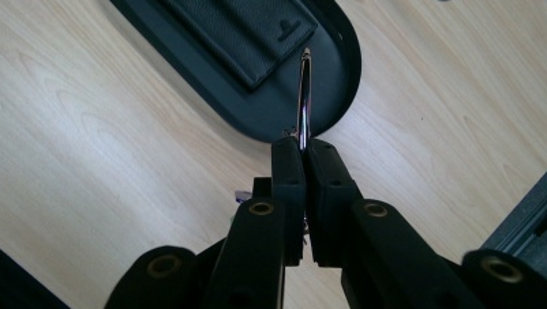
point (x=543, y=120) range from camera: 35 centimeters
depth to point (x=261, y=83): 30 centimeters
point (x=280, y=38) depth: 29 centimeters
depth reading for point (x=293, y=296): 31 centimeters
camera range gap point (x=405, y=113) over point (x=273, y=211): 25 centimeters
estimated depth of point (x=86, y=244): 28 centimeters
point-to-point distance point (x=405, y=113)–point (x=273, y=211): 30 centimeters
